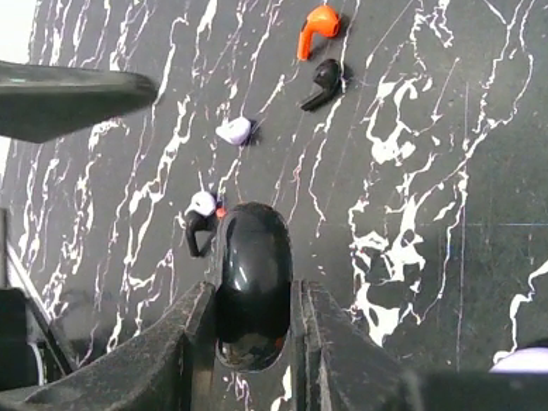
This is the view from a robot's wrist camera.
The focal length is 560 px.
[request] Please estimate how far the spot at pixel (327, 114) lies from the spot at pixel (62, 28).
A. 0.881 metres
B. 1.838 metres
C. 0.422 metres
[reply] C.
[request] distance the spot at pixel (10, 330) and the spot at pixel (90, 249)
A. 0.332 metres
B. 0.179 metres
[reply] A.
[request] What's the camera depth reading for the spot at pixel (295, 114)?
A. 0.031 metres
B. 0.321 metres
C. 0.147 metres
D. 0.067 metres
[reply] B.
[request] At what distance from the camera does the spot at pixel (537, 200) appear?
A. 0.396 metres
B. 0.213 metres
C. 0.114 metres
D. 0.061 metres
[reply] B.
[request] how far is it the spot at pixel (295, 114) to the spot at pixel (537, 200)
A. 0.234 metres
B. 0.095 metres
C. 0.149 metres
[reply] C.
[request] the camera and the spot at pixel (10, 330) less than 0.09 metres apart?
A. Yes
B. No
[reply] B.
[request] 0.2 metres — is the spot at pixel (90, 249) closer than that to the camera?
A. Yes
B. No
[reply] B.
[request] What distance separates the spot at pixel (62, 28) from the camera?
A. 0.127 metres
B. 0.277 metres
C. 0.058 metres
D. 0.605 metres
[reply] D.
